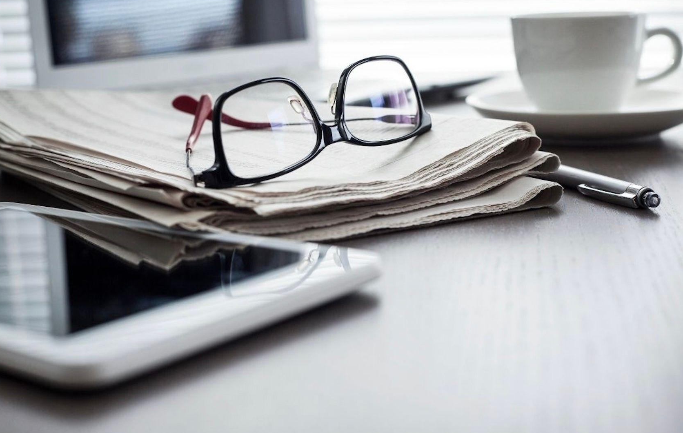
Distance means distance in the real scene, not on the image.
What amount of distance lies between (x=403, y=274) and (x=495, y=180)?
14 cm

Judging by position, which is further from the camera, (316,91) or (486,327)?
(316,91)

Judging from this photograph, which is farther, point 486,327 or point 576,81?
point 576,81

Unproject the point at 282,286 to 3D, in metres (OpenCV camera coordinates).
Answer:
(-0.02, 0.03, 0.29)

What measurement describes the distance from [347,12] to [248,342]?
201 cm

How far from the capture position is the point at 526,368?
0.26m

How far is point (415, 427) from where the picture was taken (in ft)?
0.73

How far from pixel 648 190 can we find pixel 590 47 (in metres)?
0.22

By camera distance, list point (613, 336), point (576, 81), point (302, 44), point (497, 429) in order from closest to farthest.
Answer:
point (497, 429) → point (613, 336) → point (576, 81) → point (302, 44)

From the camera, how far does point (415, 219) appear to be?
1.38 feet

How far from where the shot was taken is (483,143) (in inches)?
18.6

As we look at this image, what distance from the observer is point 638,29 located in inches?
25.3

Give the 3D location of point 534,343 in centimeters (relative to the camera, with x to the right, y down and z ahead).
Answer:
(7, 5, 28)

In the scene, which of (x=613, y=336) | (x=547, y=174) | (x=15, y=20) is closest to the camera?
(x=613, y=336)

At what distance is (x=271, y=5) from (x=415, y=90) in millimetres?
653

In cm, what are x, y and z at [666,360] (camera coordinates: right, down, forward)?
(12, 5, 26)

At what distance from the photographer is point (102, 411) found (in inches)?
9.3

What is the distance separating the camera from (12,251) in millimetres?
364

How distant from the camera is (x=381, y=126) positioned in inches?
21.7

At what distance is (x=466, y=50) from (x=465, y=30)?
2.2 inches

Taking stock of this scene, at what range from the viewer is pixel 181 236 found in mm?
367

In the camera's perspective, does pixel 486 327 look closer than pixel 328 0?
Yes

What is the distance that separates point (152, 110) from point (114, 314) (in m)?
0.48
